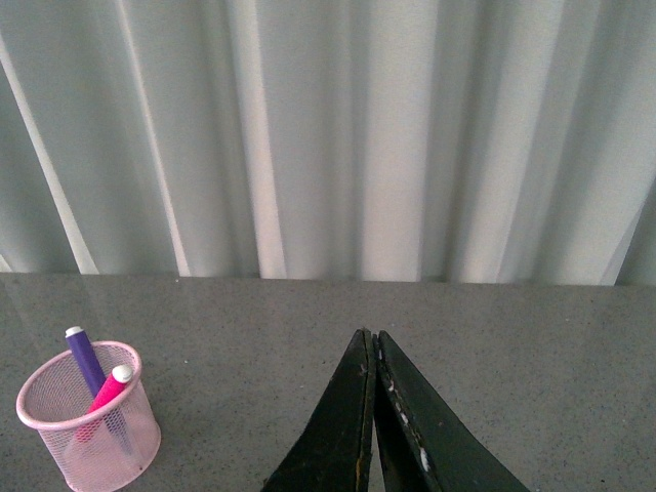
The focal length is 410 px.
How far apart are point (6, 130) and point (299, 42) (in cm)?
43.7

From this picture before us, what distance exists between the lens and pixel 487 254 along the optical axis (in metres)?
0.628

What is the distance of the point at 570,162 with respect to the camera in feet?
1.908

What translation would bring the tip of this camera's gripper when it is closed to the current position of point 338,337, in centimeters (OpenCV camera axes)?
(0.5, 8.9, 42.4)

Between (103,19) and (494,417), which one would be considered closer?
(494,417)

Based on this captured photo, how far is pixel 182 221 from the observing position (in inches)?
23.50

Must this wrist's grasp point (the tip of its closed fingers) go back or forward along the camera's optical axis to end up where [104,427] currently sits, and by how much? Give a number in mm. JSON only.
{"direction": "forward", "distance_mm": 213}

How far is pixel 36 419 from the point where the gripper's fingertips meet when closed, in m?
0.313

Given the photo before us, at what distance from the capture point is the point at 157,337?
0.525 m

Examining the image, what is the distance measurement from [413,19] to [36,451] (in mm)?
590

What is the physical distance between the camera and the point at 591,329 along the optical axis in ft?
1.750

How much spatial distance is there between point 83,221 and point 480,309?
0.595m

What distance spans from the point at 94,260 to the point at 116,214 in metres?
0.083

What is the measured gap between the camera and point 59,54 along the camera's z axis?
504 mm

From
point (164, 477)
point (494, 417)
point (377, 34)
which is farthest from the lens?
point (377, 34)

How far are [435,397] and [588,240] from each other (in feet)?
2.148

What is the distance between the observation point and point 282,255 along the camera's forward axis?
2.074 feet

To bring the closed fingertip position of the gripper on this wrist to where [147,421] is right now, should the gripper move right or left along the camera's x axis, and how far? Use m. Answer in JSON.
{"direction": "left", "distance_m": 0.169}

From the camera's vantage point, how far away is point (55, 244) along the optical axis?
678 millimetres

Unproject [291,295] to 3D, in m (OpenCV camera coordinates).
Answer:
(-0.055, 0.067, 0.610)

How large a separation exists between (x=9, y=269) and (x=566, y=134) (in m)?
0.885

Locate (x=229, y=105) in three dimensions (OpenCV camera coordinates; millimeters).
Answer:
(-137, -201, 560)

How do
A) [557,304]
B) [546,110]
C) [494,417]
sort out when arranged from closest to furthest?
[494,417] → [546,110] → [557,304]

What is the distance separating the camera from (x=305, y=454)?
0.201 feet

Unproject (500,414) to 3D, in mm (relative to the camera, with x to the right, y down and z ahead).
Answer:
(177, 169, 417)

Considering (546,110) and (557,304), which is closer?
(546,110)
